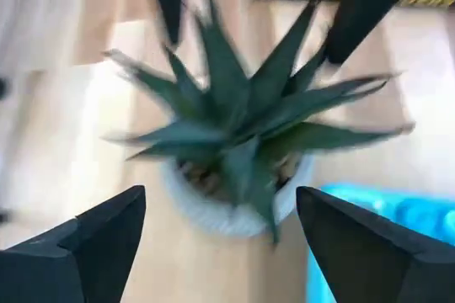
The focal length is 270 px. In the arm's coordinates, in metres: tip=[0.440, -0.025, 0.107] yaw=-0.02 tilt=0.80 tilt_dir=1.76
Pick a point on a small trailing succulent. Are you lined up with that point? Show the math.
Small trailing succulent: at (235, 133)
Where the gripper would land if lowered vertically: (241, 242)
Error right in the image: about 0.007 m (measured parallel to the ground, though from here the point appears left of the landing spot)
Error up in the image: about 0.040 m
Image right, in the arm's axes = (cos(yaw), sin(yaw)) = (cos(-0.02), sin(-0.02)) = (1.000, -0.020)
Image up, in the arm's axes = (-sin(yaw), cos(yaw)) = (0.020, 1.000)
Move = error right * image right + error up * image up = 0.007 * (1.000, -0.020) + 0.040 * (0.020, 1.000) = (0.008, 0.040) m
Goal = tip + move = (0.440, -0.025) + (0.008, 0.040) = (0.448, 0.015) m
Length of the move = sqrt(0.008^2 + 0.040^2) = 0.041 m
Lined up (within 0.02 m)? 0.041 >= 0.02, so no
